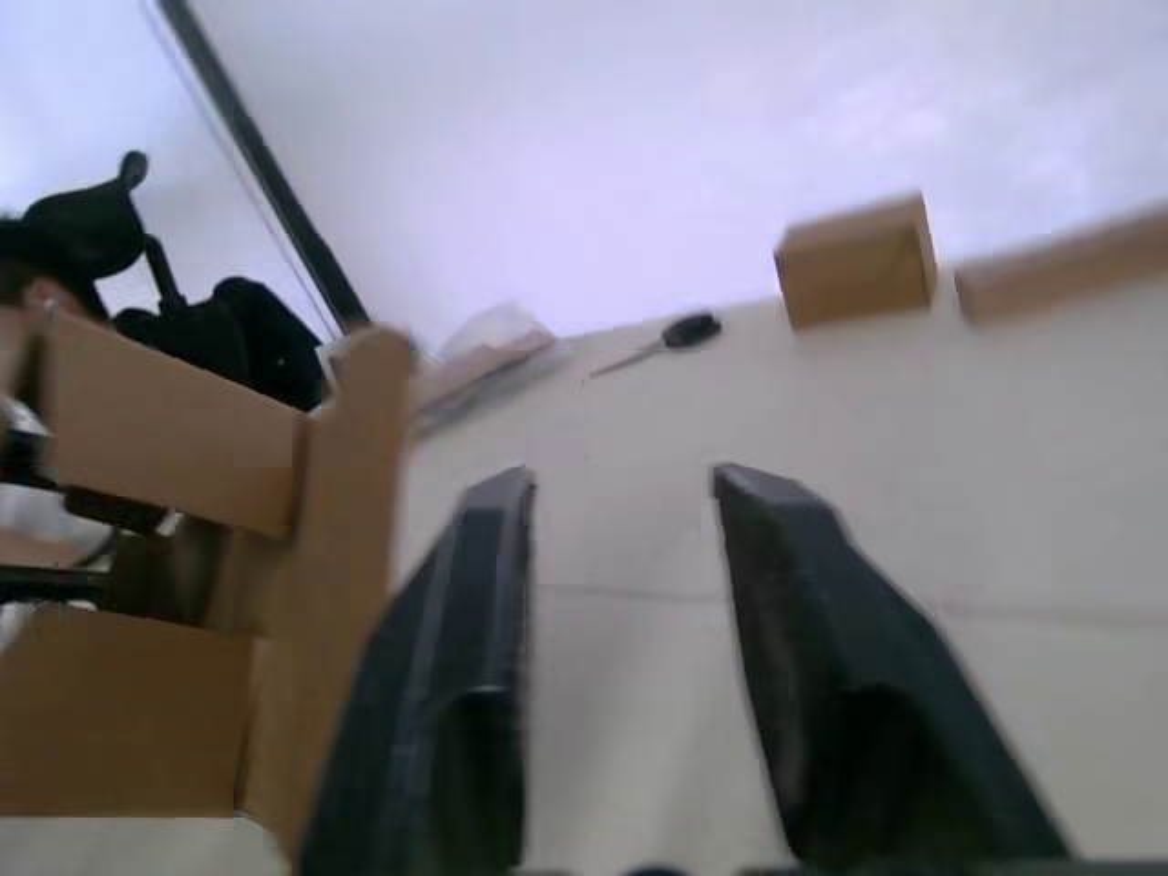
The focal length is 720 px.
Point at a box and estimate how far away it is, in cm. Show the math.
Position in the image: (862, 263)
Endpoints: (780, 279), (931, 249)
Size in the image = √((931 − 780)² + (279 − 249)²) = 154 px
Real size ≈ 10.3 cm
Distance from the camera = focal length × real size ÷ size in the image = 720 × 10.3 ÷ 154 = 48.2 cm
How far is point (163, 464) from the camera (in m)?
0.168
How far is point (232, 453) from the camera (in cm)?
18.1
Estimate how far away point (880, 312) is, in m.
0.500
